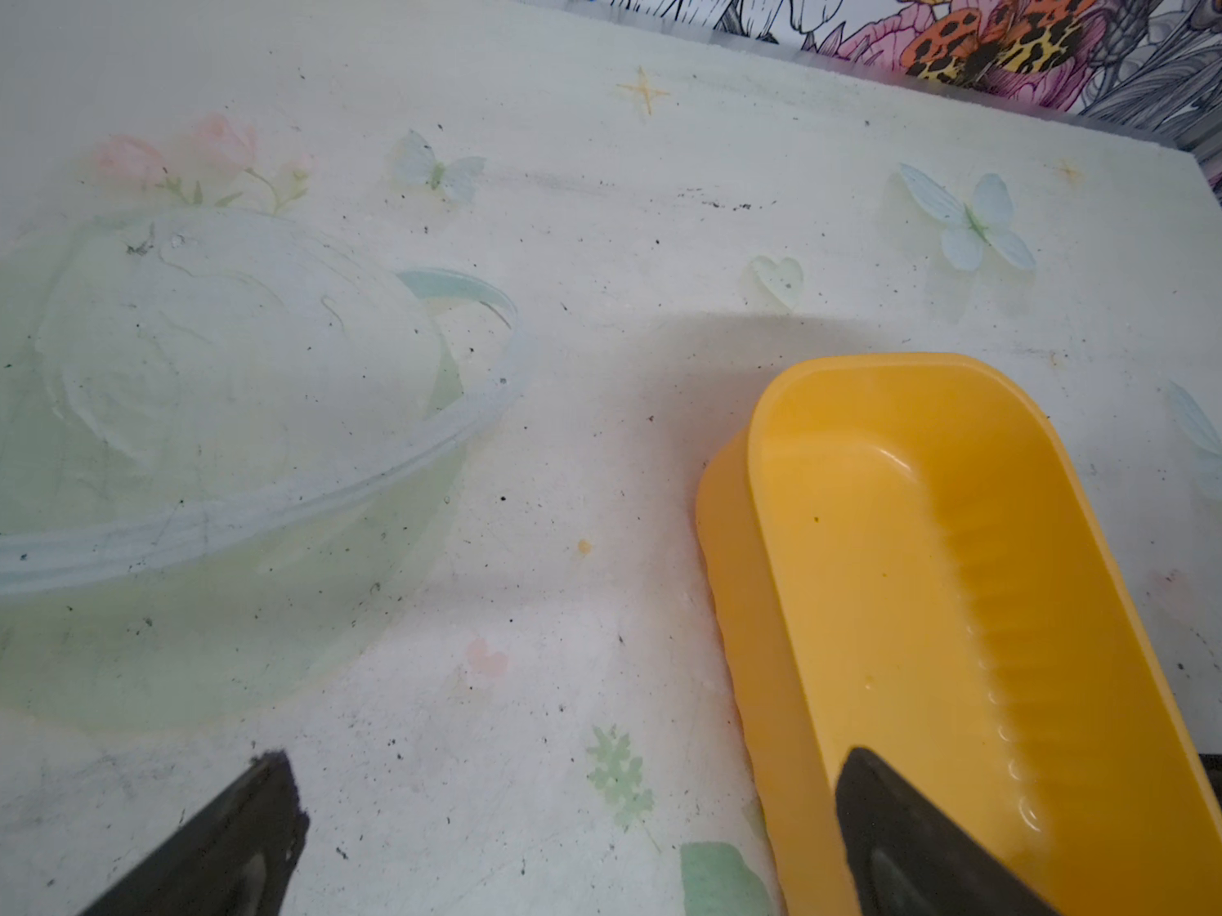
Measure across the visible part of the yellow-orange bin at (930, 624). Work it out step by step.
True size ≈ 17.5 cm
Edge pixels: (746, 739), (1149, 643)
Size in pixels = √((1149 - 746)² + (739 - 643)²) = 414 px
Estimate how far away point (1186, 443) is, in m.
0.39
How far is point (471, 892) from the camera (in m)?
0.19
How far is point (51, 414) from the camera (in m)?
0.20
